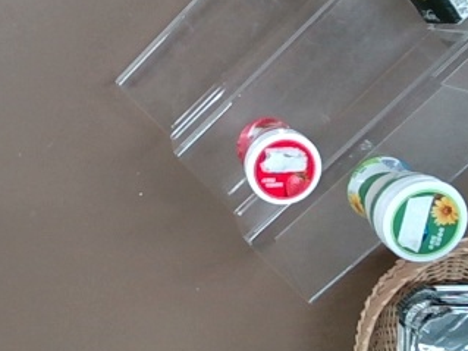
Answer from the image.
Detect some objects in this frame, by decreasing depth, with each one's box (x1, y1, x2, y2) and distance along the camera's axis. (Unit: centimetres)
white red-labeled container: [238, 117, 323, 206], 41.1 cm
white red-labeled container: [348, 157, 468, 261], 35.4 cm

